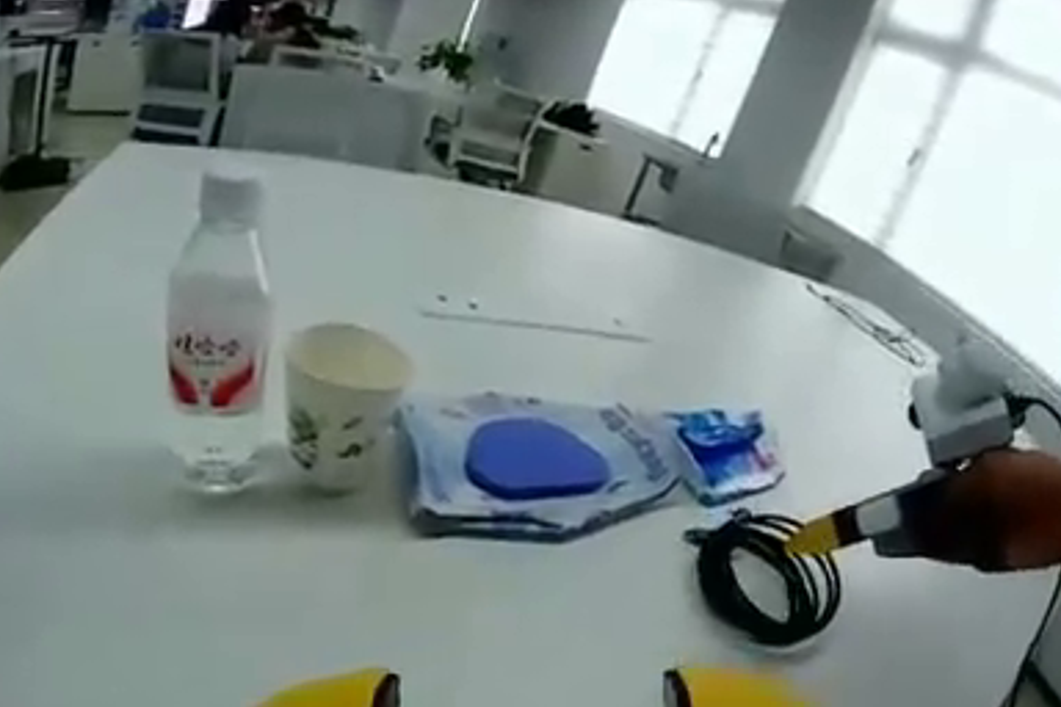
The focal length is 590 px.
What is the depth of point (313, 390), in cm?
28.6
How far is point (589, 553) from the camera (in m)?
0.361
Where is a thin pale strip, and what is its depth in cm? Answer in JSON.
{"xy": [523, 321], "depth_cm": 61.6}
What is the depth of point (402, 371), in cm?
31.6
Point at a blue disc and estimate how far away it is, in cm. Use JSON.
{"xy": [531, 457], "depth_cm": 40.3}
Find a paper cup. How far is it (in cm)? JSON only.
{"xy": [346, 407], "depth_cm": 29.2}
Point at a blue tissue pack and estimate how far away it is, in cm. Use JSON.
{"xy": [728, 448], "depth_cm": 49.4}
